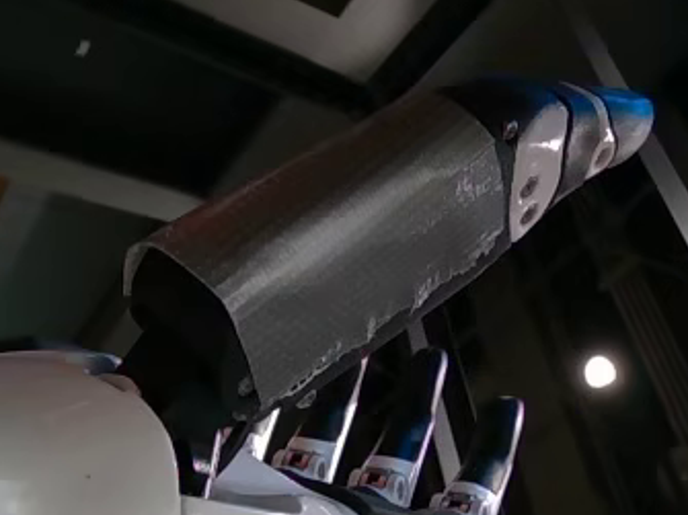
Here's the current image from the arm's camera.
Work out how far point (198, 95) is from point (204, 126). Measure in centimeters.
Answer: 16.9 cm.
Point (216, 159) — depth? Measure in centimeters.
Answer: 382.5 cm.
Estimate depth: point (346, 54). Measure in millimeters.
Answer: 3309 mm.
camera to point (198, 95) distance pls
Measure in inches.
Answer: 140.0 in.
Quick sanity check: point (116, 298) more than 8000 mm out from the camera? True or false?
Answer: False.
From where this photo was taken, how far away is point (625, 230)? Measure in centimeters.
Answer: 347.8 cm.
